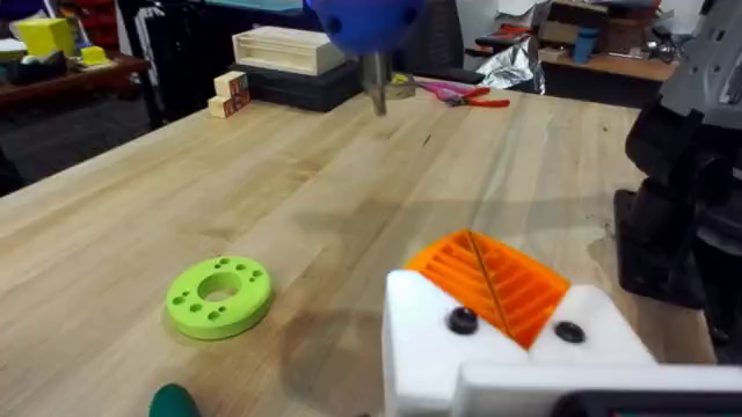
**Question:** What's the span of the wooden box at (295, 51) along its longest direction?
a: 10.8 cm
b: 22.0 cm
c: 44.9 cm
**Answer:** b: 22.0 cm

